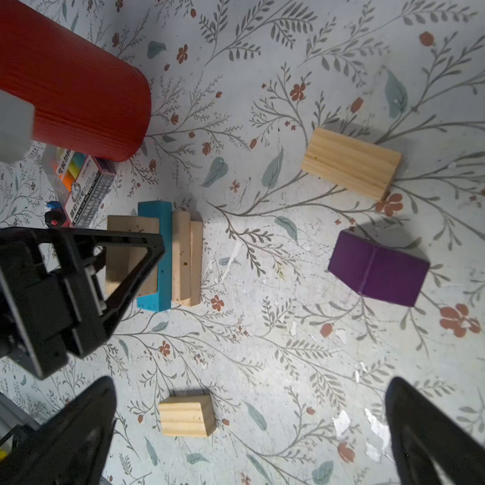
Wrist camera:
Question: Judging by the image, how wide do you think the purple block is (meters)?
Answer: 0.030

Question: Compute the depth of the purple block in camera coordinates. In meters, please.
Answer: 0.159

